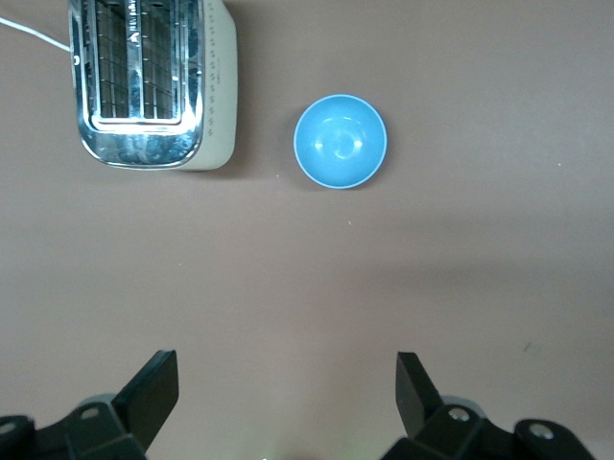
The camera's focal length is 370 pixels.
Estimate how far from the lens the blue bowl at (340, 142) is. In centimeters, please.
approx. 58.0 centimeters
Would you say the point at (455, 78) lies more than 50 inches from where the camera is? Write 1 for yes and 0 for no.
0
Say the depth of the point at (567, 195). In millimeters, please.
approx. 591 millimeters
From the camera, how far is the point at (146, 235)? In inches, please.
approx. 25.2 inches
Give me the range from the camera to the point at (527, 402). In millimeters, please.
approx. 653 millimeters
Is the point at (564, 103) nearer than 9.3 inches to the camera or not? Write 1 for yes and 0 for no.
0
